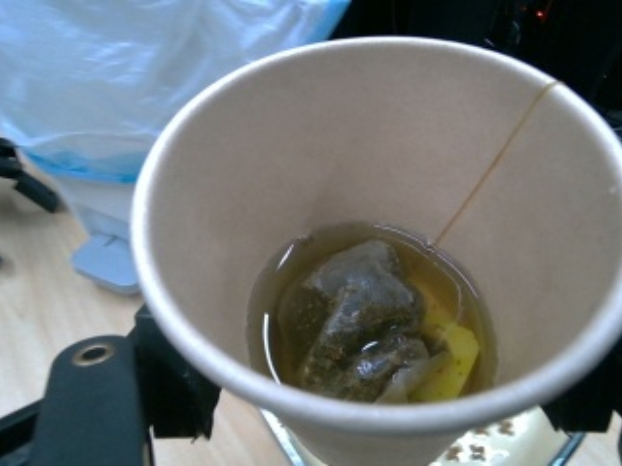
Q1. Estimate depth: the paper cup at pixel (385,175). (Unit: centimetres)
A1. It's roughly 11.5 centimetres from the lens.

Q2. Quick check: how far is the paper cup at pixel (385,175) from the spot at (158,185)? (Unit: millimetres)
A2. roughly 64 millimetres

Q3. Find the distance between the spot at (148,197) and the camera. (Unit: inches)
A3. 2.7 inches.

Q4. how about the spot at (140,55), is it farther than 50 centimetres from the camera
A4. no

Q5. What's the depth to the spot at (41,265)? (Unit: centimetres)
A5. Somewhere near 37.8 centimetres.

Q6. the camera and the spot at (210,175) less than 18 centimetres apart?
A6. yes

